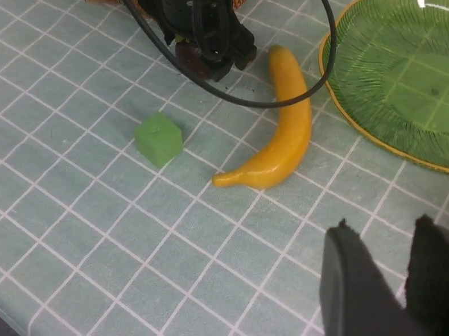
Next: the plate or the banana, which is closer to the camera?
banana
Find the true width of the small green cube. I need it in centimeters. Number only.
4.7
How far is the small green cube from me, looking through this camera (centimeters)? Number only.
50.3
